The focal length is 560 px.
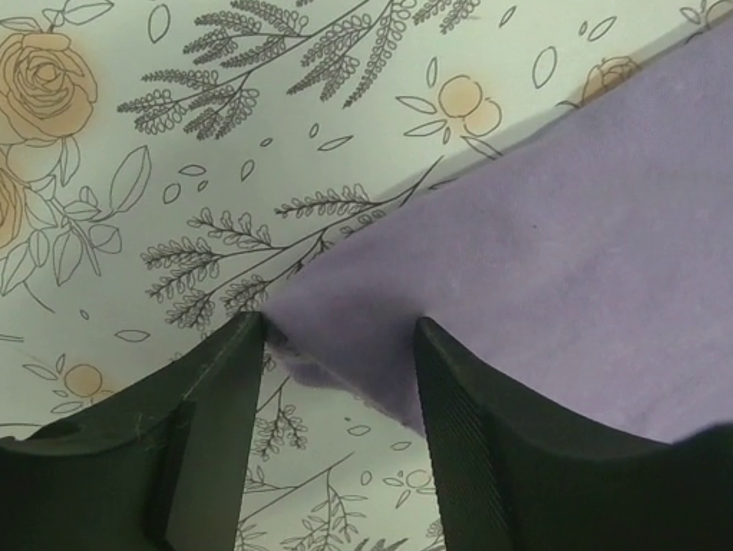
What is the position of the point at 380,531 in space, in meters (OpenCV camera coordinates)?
(0.005, 0.091, 0.203)

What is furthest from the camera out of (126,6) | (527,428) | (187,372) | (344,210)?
(344,210)

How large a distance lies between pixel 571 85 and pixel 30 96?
0.441ft

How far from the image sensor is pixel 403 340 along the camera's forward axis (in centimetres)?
15.6

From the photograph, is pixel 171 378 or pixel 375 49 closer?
pixel 171 378

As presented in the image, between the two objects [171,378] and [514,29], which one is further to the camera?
[514,29]

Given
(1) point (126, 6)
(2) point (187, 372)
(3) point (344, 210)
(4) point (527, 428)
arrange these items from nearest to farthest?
(4) point (527, 428) → (2) point (187, 372) → (1) point (126, 6) → (3) point (344, 210)

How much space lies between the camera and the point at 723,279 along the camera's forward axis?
6.00 inches

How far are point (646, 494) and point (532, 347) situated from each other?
4.62 inches

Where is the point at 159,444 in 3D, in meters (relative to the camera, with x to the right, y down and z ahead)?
(-0.026, 0.021, 0.069)

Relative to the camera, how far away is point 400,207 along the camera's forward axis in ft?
0.488

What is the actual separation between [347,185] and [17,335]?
108 millimetres

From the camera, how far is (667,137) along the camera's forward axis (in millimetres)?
137

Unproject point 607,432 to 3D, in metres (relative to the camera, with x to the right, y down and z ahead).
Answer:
(0.032, 0.021, 0.077)

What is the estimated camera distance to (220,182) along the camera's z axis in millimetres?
146

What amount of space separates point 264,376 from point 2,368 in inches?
3.19

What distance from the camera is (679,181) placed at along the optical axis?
0.464 ft

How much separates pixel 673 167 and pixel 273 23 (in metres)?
0.103

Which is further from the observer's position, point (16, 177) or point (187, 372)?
point (16, 177)

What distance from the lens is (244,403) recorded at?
0.125m

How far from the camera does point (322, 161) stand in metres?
0.145

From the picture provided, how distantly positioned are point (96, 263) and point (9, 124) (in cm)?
4.2

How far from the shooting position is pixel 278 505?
0.196m
